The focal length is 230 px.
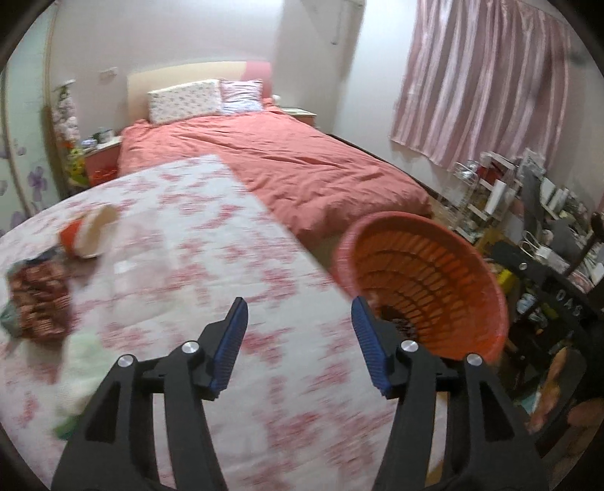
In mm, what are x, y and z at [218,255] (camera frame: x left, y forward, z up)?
(85, 229, -8)

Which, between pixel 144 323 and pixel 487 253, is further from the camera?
pixel 487 253

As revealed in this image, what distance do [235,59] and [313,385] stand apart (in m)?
2.570

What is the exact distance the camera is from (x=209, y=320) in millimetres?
173

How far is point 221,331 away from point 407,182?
123.9 cm

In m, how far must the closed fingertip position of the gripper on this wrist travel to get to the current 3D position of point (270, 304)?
0.070

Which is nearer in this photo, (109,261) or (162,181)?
(109,261)

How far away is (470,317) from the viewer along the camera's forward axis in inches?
11.84

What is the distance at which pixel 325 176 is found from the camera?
0.960 metres

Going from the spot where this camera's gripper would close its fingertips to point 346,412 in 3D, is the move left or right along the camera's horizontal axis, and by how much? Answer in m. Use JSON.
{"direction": "right", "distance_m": 0.032}

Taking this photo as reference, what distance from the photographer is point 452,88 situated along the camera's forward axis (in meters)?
1.460

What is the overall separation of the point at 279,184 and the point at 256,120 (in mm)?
1126

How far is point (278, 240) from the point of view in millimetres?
258

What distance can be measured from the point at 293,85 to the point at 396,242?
2646mm

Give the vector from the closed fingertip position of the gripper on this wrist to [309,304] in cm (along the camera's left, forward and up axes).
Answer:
(-0.8, 6.9, -1.5)

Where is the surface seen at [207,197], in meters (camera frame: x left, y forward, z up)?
(0.133, 0.308, 0.071)

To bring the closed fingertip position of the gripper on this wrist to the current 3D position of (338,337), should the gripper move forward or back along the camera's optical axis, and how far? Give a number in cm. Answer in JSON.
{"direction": "forward", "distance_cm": 4.7}

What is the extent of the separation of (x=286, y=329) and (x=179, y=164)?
0.380m

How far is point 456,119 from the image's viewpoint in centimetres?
153.7

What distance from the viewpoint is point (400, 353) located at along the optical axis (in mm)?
71

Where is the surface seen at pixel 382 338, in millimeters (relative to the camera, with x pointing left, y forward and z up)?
(-32, 81, -35)

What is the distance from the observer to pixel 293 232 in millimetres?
703

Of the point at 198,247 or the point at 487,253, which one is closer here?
the point at 198,247

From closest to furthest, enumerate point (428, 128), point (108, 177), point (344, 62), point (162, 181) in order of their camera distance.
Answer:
point (162, 181) < point (108, 177) < point (428, 128) < point (344, 62)

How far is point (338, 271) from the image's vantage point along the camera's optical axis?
25.1cm

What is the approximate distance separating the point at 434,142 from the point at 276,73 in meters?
1.828

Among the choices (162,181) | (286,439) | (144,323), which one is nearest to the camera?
(286,439)
